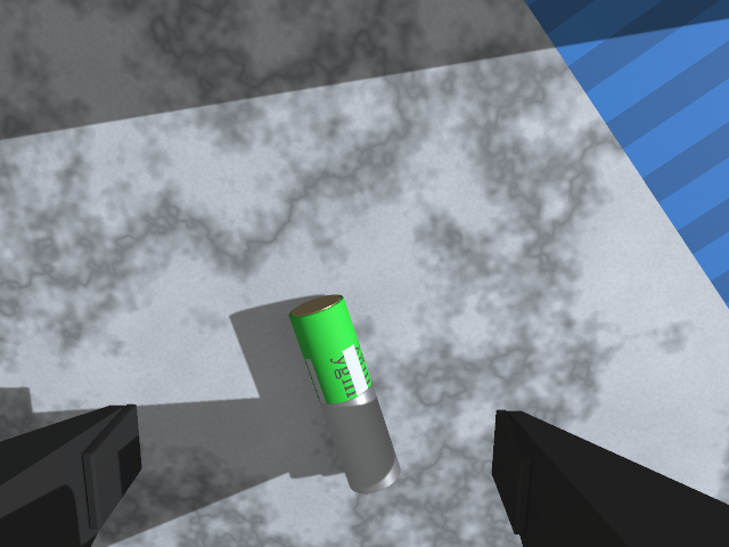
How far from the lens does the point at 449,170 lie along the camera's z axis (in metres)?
0.139

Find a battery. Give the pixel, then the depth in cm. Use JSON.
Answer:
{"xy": [345, 392], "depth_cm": 13.7}

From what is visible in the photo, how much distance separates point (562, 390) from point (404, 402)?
4.2 centimetres

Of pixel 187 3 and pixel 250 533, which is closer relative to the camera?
pixel 187 3

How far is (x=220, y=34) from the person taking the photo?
0.432ft

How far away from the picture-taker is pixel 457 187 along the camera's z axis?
140 mm

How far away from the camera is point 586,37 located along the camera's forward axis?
0.433 feet

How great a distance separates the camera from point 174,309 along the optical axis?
0.483 ft

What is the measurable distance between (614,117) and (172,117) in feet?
0.350

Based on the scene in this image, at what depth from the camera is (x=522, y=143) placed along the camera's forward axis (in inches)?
5.41

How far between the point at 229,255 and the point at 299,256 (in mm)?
18

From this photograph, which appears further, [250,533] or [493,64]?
[250,533]

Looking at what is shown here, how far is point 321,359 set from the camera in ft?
0.444

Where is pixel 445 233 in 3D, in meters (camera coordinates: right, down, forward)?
(0.021, -0.010, 0.142)

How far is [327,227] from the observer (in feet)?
0.466

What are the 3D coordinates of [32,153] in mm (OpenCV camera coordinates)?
(-81, -29, 138)
